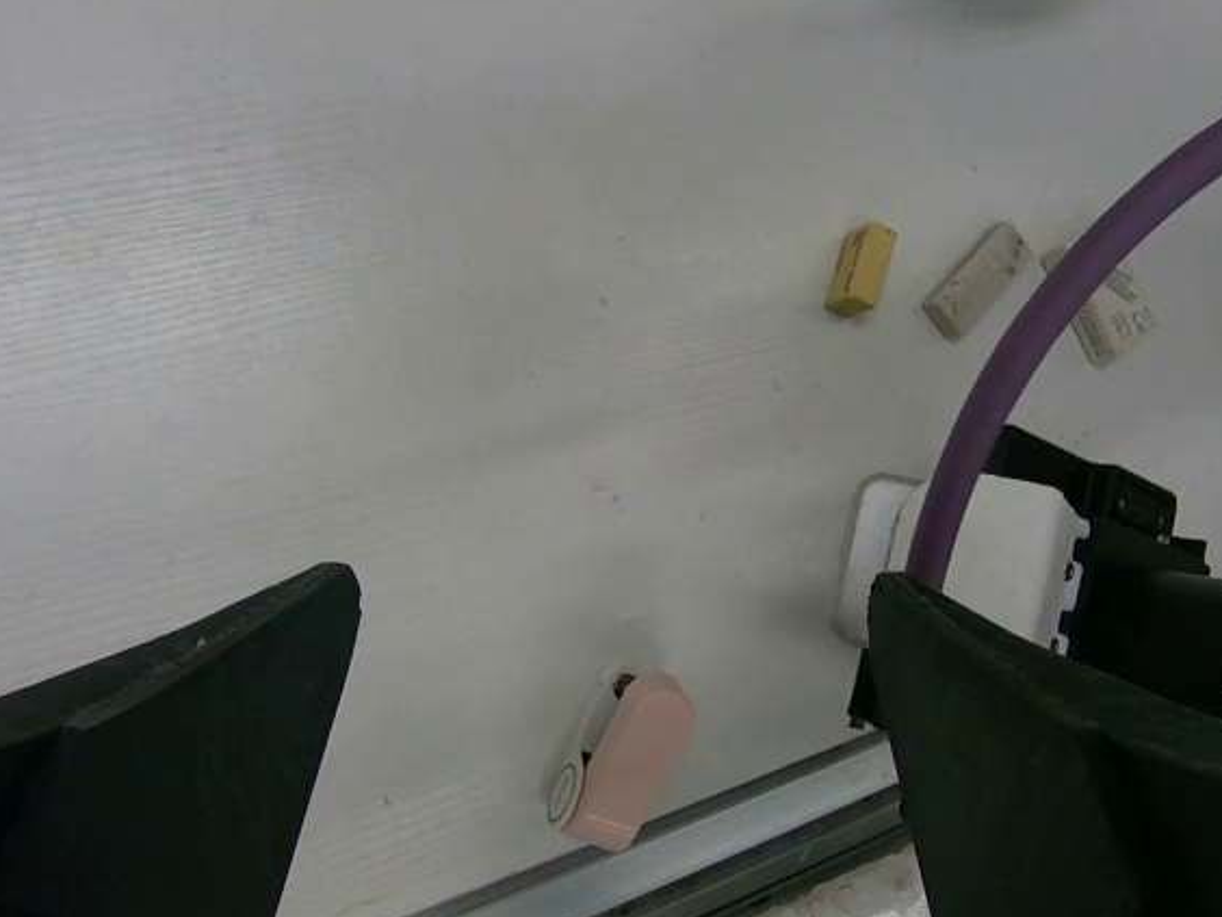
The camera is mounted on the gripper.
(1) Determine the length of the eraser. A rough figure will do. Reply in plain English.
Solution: 6 cm or so.
